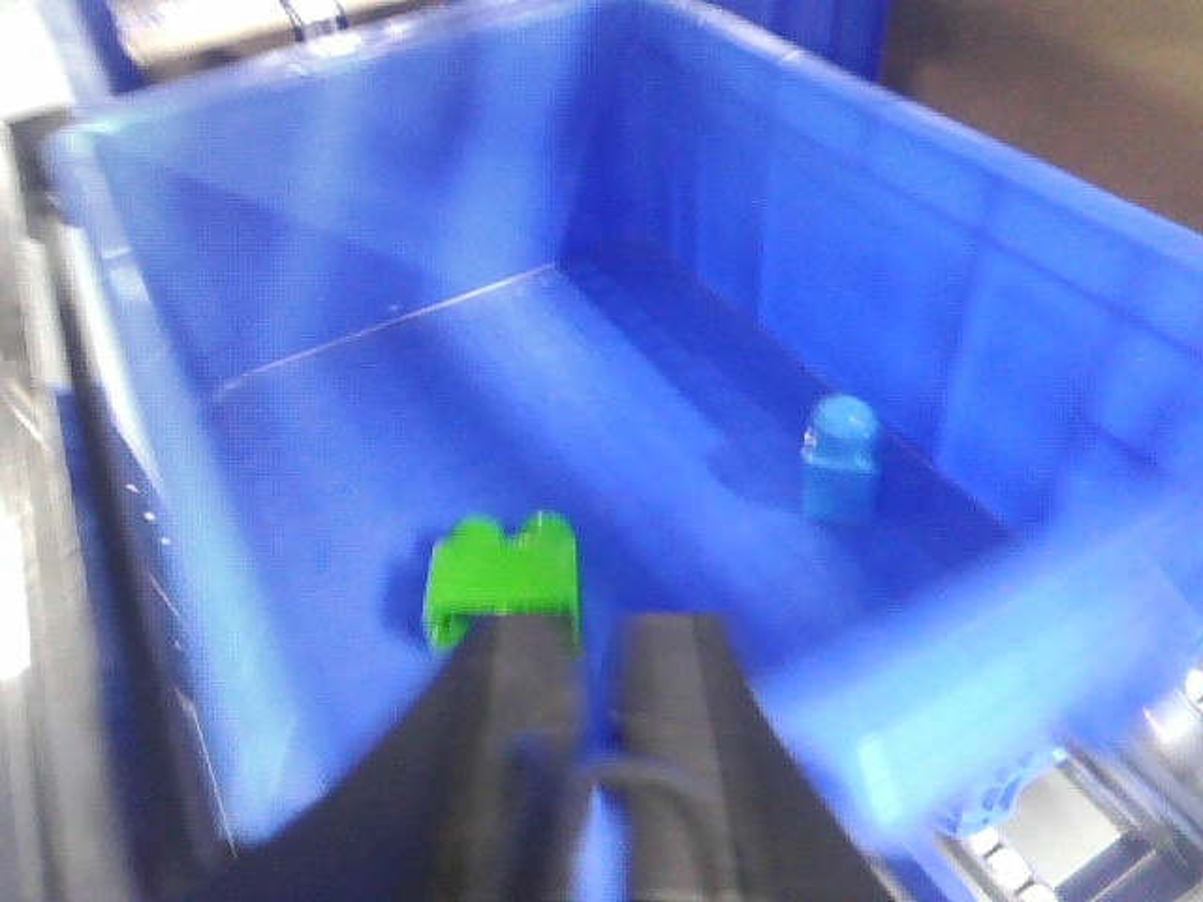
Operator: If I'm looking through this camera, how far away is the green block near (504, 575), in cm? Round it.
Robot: 40
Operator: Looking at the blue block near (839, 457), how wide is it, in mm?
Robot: 31
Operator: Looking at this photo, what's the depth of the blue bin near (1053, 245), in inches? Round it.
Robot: 14
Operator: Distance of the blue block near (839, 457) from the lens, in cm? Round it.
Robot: 41
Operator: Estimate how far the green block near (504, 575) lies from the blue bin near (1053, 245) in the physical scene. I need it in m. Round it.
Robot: 0.25
